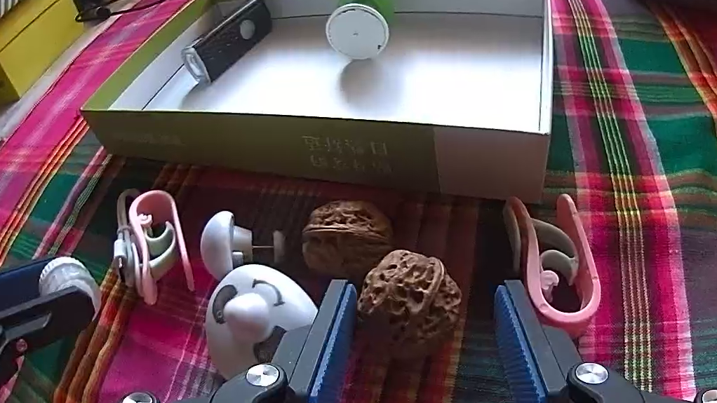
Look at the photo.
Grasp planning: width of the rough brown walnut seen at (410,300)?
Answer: 0.03 meters
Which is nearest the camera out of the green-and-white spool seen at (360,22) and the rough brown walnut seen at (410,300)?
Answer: the rough brown walnut
